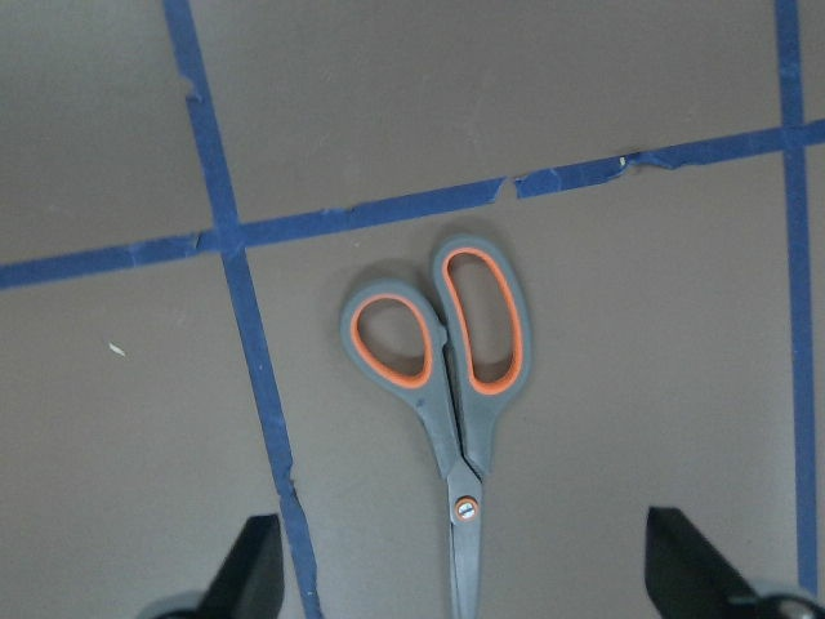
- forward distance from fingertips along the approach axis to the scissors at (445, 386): 9.8 centimeters
